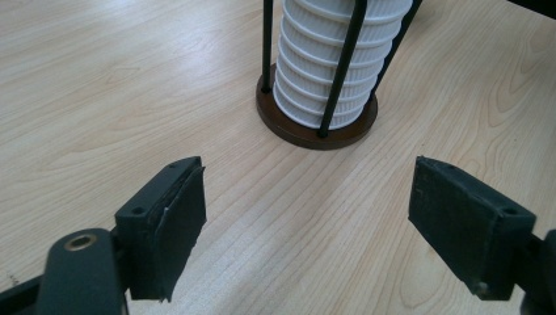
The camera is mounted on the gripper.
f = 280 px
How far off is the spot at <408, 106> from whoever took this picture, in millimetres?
267 millimetres
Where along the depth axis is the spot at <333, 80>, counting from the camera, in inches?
7 inches
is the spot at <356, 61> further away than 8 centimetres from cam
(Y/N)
Y
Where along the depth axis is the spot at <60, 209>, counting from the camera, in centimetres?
18 centimetres
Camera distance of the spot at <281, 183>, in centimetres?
21 centimetres
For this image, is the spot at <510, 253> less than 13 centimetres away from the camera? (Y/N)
Y
